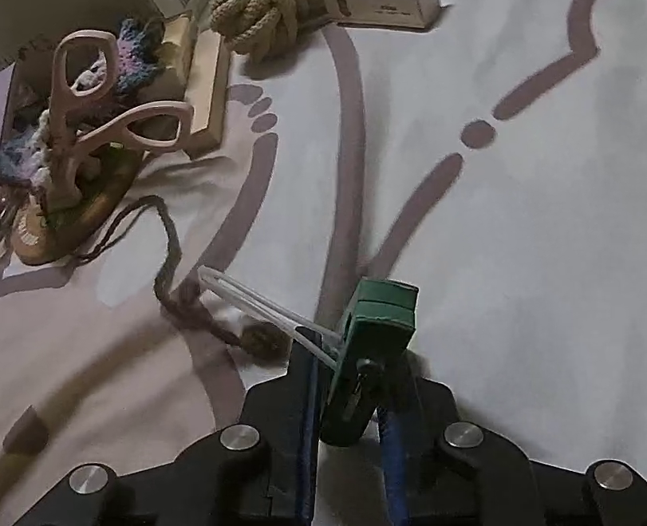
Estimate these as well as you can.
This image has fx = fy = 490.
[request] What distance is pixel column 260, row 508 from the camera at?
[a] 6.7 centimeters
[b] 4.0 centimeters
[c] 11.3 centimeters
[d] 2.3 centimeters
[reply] [a]
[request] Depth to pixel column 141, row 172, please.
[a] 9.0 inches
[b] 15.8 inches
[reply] [a]
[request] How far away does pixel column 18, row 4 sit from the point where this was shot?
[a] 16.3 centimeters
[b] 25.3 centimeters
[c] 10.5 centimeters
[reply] [b]
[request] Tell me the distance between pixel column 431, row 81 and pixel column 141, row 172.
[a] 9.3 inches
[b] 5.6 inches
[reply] [b]
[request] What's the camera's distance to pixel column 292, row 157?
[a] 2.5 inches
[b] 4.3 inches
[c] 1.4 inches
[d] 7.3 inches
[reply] [d]
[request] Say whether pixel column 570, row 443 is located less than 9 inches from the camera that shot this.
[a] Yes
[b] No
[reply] [a]
